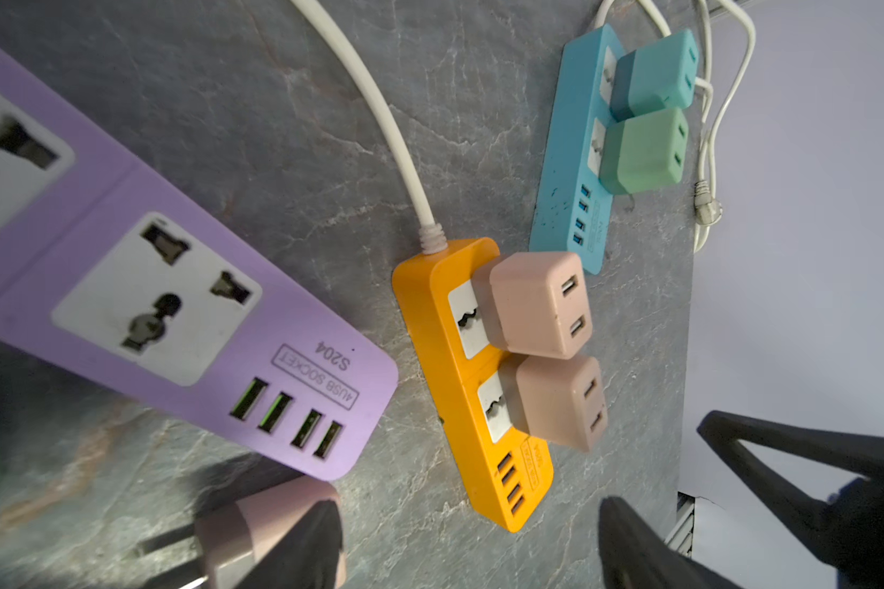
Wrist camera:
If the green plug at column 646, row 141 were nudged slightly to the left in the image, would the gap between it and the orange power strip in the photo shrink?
yes
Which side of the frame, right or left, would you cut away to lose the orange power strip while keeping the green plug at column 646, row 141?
left
